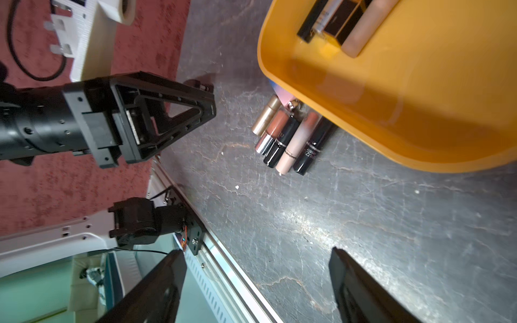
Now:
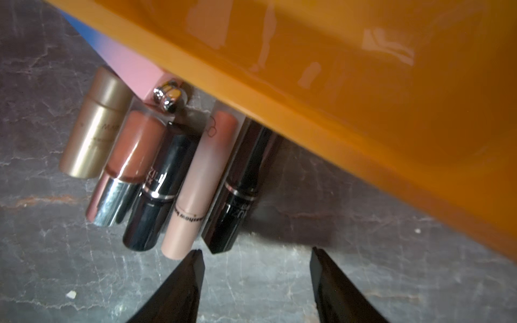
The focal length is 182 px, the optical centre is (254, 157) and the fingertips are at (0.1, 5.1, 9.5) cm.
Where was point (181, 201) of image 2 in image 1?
[289, 148]
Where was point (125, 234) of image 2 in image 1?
[265, 159]
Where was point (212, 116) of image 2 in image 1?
[308, 114]
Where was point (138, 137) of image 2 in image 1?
[279, 120]
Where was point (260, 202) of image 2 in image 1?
[322, 158]
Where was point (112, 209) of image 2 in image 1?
[263, 147]
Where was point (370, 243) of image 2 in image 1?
[382, 193]
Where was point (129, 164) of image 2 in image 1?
[274, 131]
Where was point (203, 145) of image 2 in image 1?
[301, 125]
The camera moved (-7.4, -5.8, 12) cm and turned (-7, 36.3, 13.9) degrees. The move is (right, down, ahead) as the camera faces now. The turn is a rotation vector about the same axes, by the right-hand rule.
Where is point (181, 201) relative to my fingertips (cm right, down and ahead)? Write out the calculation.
Match in image 1: (289, 148)
Lens distortion: small
With the camera's turn undone = (289, 148) rotated by (7, -36.3, -13.9) degrees = (161, 129)
Shift in y = 129 - 201 = -72 px
Pixels from centre = 129 - 157 = -28 px
Depth = (focal length · move down - pixels from centre · move ahead) / shift = (182 · (-5.8) - (-28) · 12) / (-72) = (-1055.6 - (-336)) / (-72) = -719.6 / (-72) = 10.0 cm
Right of the camera = (x - centre x) · depth / focal length = (181 - 254) · 10.0 / 182 = -4.0 cm
Down from the camera = (y - centre y) · depth / focal length = (201 - 157) · 10.0 / 182 = 2.4 cm
Offset = (right, down, depth) - fingertips = (-4.0, 2.4, 10.0) - (0.1, 5.1, 9.5) = (-4.1, -2.7, 0.5) cm
Between the fingers? no
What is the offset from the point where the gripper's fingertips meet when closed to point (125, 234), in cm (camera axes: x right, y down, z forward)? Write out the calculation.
Match in image 1: (265, 159)
Lens distortion: small
With the camera's turn undone = (265, 159) rotated by (7, -36.3, -13.9) degrees = (134, 147)
Shift in y = 147 - 234 = -87 px
Pixels from centre = 147 - 157 = -10 px
Depth = (focal length · move down - pixels from centre · move ahead) / shift = (182 · (-5.8) - (-10) · 12) / (-87) = (-1055.6 - (-120)) / (-87) = -935.6 / (-87) = 10.8 cm
Right of the camera ≈ -7.7 cm
Down from the camera ≈ 4.2 cm
Offset = (right, down, depth) - fingertips = (-7.7, 4.2, 10.8) - (0.1, 5.1, 9.5) = (-7.8, -0.9, 1.3) cm
Between the fingers? no
